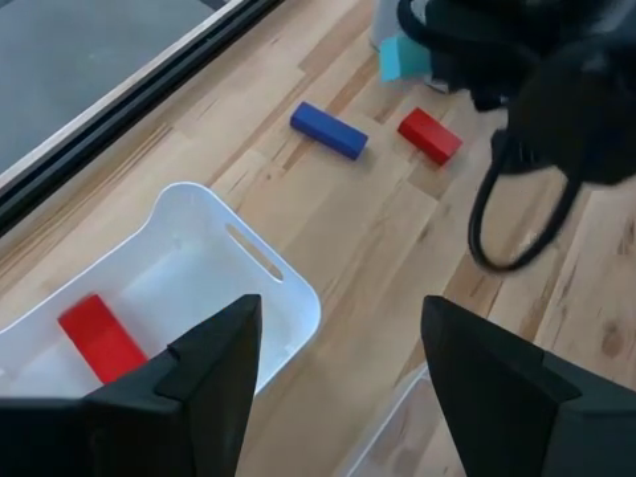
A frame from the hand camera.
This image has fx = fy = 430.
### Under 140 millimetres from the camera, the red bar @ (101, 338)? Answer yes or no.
No.

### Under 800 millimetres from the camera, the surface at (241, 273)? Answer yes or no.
Yes.

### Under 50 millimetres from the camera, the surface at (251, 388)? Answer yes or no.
No.

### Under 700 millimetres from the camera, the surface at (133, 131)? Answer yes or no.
Yes.

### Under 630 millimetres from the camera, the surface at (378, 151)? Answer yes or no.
Yes.

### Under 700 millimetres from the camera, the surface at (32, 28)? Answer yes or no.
No.

